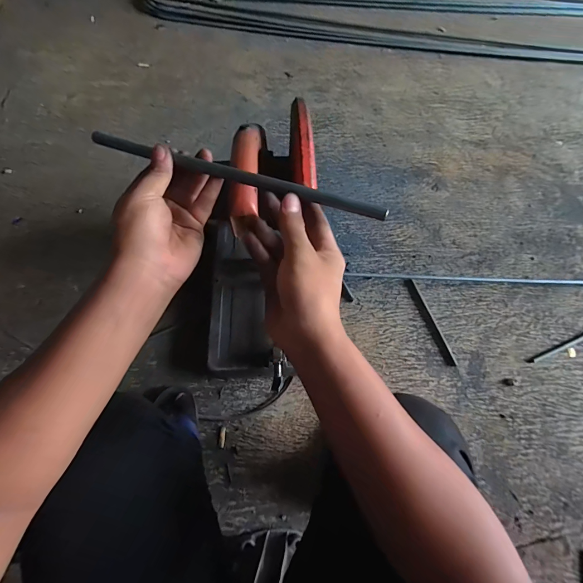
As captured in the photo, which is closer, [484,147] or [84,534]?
[84,534]

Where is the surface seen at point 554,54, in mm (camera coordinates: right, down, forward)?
(1178, -1062, 1350)

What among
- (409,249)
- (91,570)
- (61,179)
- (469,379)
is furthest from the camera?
(61,179)

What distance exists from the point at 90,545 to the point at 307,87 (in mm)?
1397

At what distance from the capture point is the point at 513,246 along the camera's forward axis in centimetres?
92.0

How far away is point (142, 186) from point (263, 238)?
108 millimetres

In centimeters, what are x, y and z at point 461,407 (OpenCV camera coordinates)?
(40.8, 27.6, 75.6)

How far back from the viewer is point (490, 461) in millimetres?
710

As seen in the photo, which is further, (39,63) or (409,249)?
(39,63)

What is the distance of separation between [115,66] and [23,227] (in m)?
0.723

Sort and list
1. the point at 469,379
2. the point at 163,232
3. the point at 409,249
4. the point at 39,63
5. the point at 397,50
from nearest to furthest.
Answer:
the point at 163,232, the point at 469,379, the point at 409,249, the point at 39,63, the point at 397,50

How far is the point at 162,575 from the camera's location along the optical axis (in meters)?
0.352

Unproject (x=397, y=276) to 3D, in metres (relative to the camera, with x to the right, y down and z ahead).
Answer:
(0.300, -0.043, 0.887)

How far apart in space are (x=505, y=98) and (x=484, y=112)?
0.473 feet

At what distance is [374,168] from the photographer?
3.465 feet

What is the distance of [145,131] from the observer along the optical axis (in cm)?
102.7

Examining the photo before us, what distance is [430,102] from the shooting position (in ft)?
3.909

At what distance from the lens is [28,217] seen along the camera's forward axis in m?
0.966

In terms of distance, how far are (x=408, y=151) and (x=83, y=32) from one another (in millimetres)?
1379

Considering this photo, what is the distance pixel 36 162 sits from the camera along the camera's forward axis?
3.357 ft

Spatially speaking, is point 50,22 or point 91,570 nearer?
point 91,570

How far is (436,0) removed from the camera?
1.517m

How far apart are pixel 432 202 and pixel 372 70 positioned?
693 millimetres
